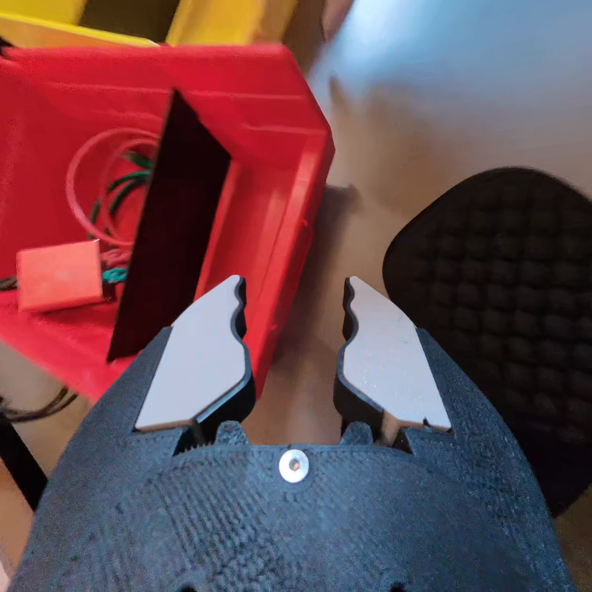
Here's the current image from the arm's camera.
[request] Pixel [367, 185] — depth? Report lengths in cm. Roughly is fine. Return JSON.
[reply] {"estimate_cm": 21}
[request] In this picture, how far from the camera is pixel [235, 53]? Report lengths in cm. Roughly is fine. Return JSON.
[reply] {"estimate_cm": 13}
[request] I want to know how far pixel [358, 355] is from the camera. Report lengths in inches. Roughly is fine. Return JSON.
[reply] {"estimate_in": 3}
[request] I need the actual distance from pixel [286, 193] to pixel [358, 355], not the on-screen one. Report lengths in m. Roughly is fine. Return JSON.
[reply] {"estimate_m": 0.19}
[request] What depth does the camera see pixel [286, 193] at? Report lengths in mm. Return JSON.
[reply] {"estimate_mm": 226}
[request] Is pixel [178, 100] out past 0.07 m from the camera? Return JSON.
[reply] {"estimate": true}
